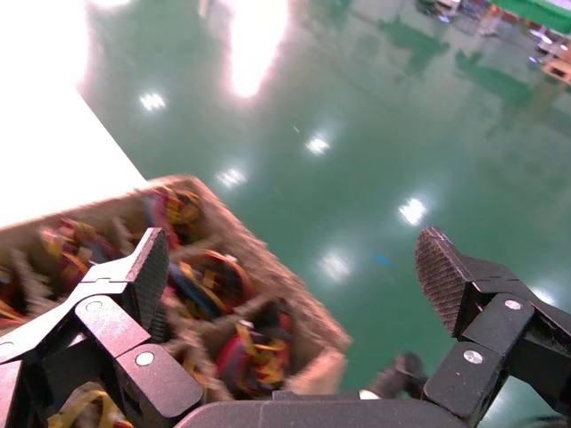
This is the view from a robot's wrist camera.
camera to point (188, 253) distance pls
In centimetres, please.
Approximately 37.9 centimetres.
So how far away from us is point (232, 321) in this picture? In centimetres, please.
Approximately 34.3 centimetres.
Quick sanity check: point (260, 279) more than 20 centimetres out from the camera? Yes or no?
Yes.
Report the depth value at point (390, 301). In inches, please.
Approximately 61.2 inches.
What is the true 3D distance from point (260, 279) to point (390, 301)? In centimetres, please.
Approximately 128.1 centimetres.
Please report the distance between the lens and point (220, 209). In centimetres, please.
Approximately 41.3 centimetres.
